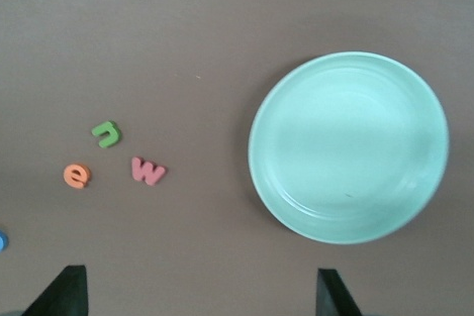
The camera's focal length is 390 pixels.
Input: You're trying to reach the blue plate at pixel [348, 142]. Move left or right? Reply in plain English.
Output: In the photo, the blue plate at pixel [348, 142] is found to the right of the gripper.
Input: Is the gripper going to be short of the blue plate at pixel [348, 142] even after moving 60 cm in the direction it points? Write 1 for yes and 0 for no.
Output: 0
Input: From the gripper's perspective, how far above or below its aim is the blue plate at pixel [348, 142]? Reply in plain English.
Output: On the wrist cam picture, the blue plate at pixel [348, 142] is away from where the fingers aim, vertically, by 2.2 cm up.
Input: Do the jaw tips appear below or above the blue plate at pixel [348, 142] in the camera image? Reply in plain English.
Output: In the camera image, the jaw tips are below the blue plate at pixel [348, 142].
